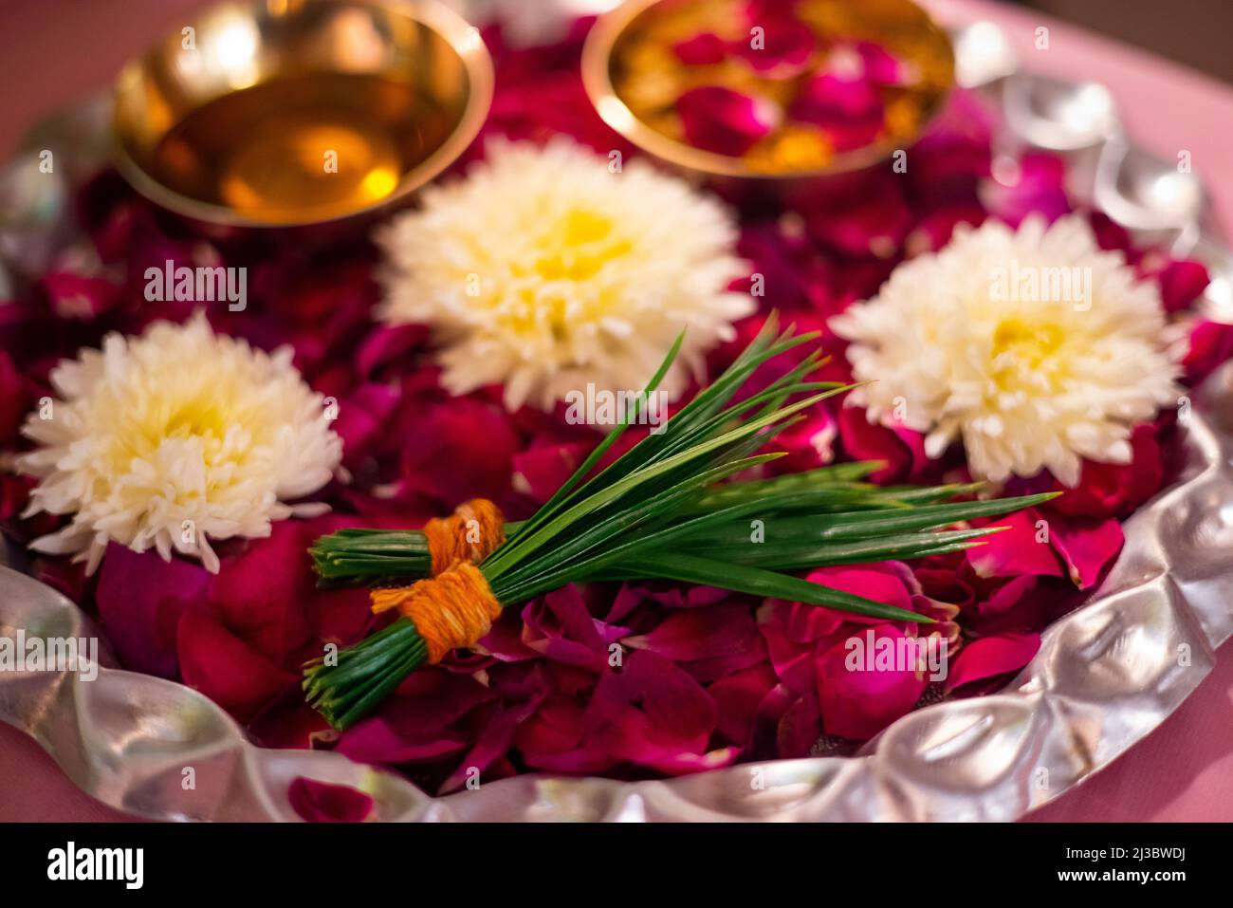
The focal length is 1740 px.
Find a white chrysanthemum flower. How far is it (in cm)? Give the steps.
Pixel: (563, 271)
Edge pixels: (386, 271), (741, 275)
Span in the image = √((741 - 386)² + (275 - 271)²) = 355 px
Actual span ≈ 8.1 cm
Depth = focal length × actual span / span in the image = 1740 × 8.1 / 355 = 39.7 cm
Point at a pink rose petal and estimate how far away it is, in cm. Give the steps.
Pixel: (991, 657)
Edge pixels: (946, 678), (1039, 639)
Span in the image = √((1039 - 946)² + (678 - 639)²) = 101 px
Actual span ≈ 2.1 cm
Depth = focal length × actual span / span in the image = 1740 × 2.1 / 101 = 36.2 cm
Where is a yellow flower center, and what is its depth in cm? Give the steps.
Pixel: (579, 247)
Edge pixels: (535, 268), (615, 230)
Span in the image = √((615 - 535)² + (268 - 230)²) = 89 px
Actual span ≈ 2.0 cm
Depth = focal length × actual span / span in the image = 1740 × 2.0 / 89 = 39.1 cm
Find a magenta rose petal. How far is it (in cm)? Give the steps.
Pixel: (418, 721)
Edge pixels: (344, 754), (488, 689)
Span in the image = √((488 - 344)² + (754 - 689)²) = 158 px
Actual span ≈ 3.2 cm
Depth = focal length × actual span / span in the image = 1740 × 3.2 / 158 = 35.2 cm
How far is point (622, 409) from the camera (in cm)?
38.6
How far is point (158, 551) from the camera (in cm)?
35.9
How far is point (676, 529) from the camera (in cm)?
35.0
